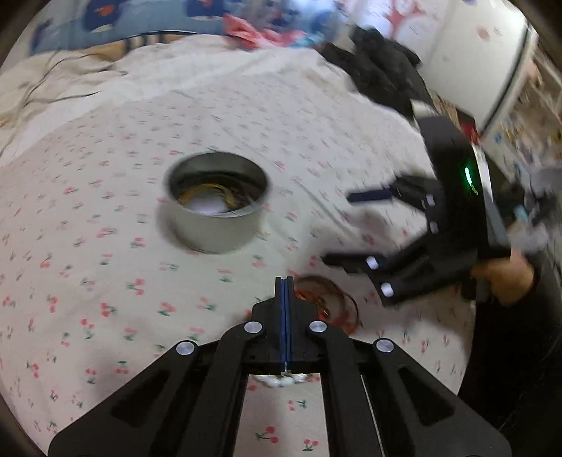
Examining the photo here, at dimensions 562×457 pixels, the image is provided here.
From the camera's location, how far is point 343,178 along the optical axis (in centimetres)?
30.6

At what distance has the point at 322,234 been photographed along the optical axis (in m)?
0.238

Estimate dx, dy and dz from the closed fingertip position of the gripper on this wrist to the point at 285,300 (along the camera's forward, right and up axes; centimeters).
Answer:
(-3.2, 0.3, 0.1)

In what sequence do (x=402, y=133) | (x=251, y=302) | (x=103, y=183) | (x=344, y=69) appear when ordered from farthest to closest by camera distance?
(x=344, y=69) > (x=402, y=133) > (x=103, y=183) > (x=251, y=302)

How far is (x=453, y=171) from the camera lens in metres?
0.093

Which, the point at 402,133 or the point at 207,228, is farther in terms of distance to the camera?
the point at 402,133

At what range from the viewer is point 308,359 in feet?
0.218

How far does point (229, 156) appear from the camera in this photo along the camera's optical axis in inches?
8.78

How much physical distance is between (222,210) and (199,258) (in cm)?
6.2

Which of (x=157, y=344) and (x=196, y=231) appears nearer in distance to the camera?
(x=157, y=344)

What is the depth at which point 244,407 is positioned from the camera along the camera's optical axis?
0.381 ft

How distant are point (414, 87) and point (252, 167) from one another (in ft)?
2.964

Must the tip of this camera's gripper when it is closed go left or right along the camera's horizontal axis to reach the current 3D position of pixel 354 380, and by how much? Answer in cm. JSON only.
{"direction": "right", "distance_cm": 2.2}

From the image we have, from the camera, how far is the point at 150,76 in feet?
1.237

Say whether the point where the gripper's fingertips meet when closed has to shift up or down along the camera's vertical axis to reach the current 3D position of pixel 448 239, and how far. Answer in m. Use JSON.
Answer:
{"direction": "up", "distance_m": 0.027}

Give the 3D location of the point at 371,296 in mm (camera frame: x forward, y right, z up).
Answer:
(201, 94, -68)

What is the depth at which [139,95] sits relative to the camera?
0.356 metres

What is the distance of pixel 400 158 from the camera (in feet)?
1.384

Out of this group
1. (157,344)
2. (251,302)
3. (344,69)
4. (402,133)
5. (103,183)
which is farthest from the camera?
(344,69)

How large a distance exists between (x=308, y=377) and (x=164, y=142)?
0.337 metres

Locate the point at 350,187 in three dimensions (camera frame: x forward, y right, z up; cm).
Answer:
(29.9, 10.4, 6.1)

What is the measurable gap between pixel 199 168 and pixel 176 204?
74 millimetres

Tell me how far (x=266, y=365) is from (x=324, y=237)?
183 mm

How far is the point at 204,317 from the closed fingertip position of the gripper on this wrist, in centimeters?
7.2

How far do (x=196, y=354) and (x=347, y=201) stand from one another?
10.17 inches

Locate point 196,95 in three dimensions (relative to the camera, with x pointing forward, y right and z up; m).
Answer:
(0.360, -0.169, 0.276)

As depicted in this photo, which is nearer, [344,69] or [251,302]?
[251,302]
